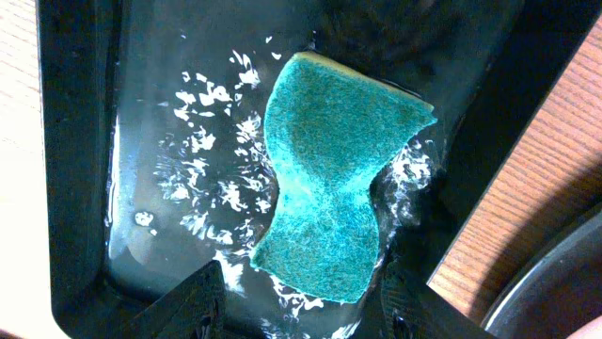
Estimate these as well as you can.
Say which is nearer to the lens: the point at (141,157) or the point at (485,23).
The point at (485,23)
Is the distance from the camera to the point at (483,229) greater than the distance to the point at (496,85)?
Yes
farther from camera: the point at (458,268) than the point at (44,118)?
Yes
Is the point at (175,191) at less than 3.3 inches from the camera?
No
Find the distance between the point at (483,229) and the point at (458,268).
About 1.2 inches
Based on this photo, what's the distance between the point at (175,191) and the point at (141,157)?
About 1.1 inches
